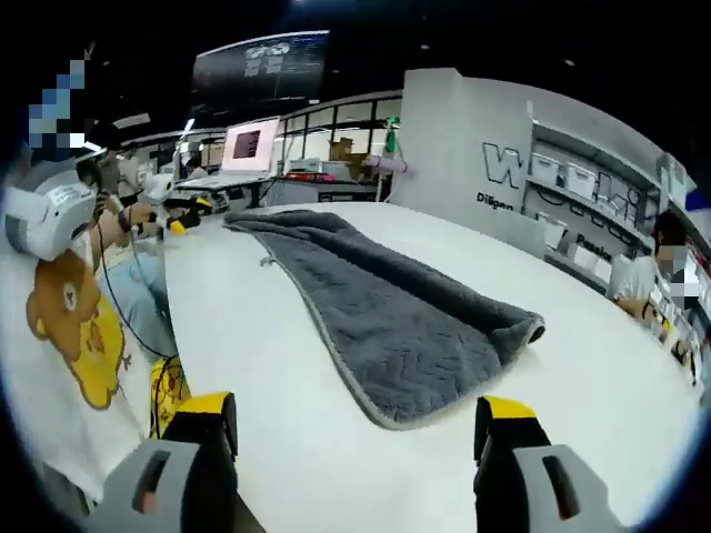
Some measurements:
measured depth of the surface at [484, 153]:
2.092 m
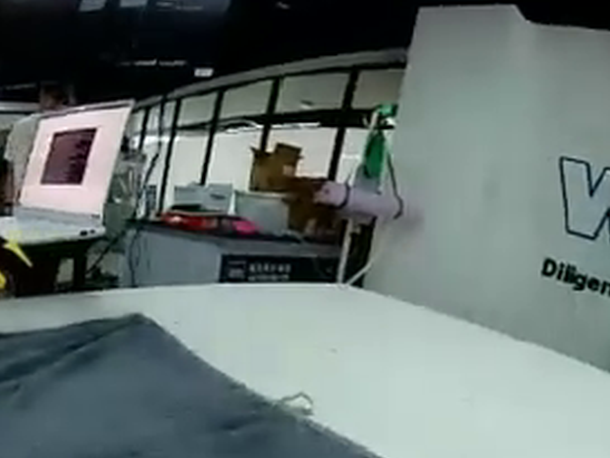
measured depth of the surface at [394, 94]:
3.967 m
